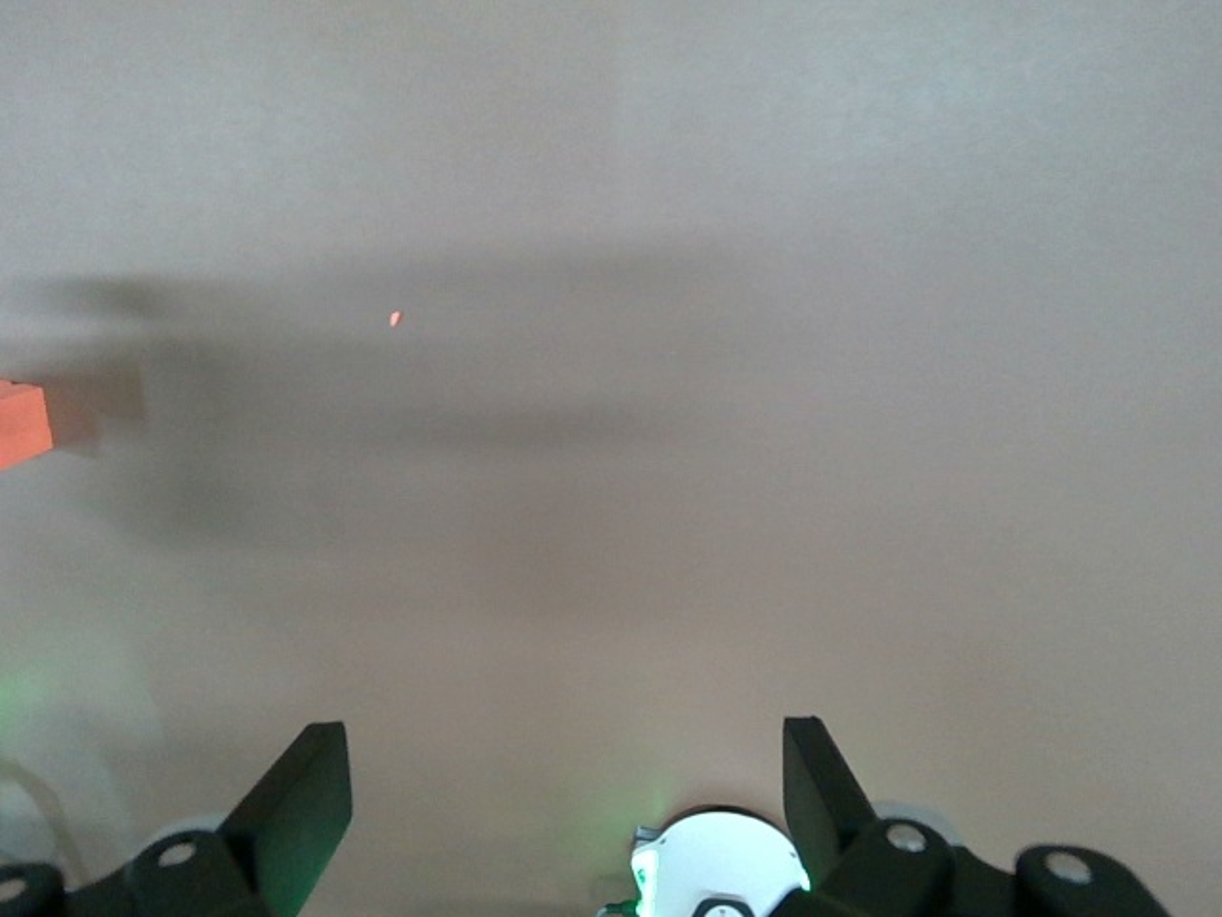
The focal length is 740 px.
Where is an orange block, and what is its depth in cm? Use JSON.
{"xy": [23, 402], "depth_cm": 65.1}
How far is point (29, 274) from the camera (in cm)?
62.9
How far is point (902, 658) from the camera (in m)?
0.624
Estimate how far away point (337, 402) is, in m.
0.627
